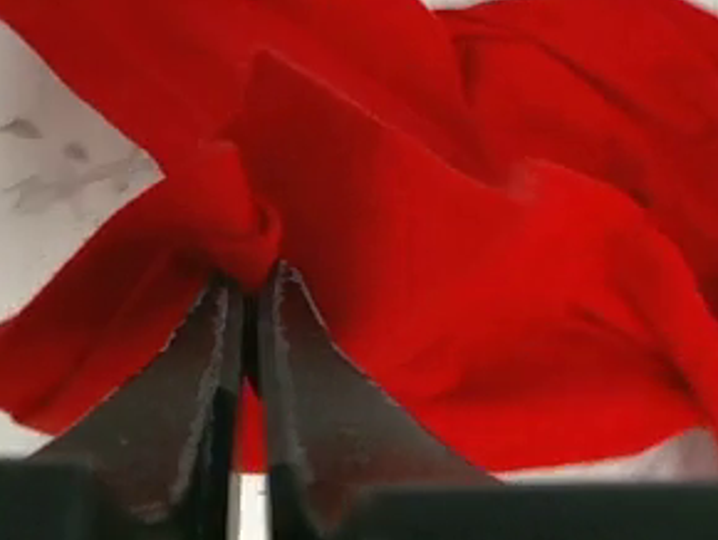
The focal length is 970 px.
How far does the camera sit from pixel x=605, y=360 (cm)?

Approximately 37.3 cm.

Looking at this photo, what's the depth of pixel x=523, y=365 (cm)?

Roughly 35.8 cm from the viewpoint.

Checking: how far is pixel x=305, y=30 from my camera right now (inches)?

About 12.1 in from the camera.

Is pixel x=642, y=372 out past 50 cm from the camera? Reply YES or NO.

NO.

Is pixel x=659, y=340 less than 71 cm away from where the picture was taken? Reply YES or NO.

YES.

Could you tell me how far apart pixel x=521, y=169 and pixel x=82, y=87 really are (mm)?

Roughly 160 mm.

